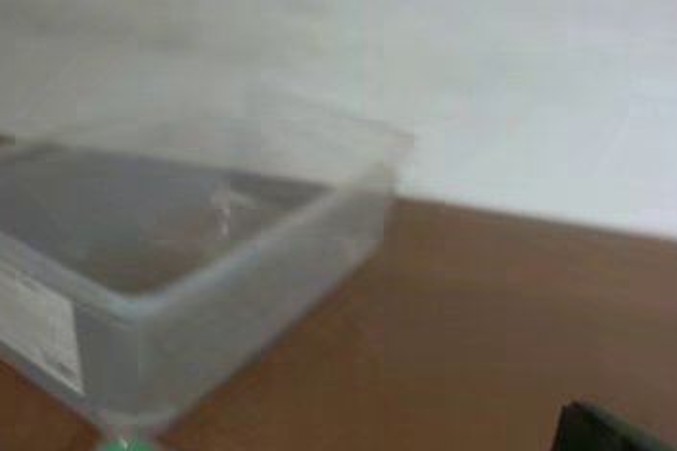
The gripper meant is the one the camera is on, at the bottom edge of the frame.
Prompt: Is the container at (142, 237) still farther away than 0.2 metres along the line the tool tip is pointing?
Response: yes

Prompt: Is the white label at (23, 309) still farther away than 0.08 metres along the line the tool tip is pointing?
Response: yes

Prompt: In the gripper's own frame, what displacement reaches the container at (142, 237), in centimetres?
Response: 9.6 left / 16.1 down / 37.1 forward

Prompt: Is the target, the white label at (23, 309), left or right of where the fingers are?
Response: left

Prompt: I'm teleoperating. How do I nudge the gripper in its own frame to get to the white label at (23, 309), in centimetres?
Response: 11.7 left / 10.2 down / 18.3 forward

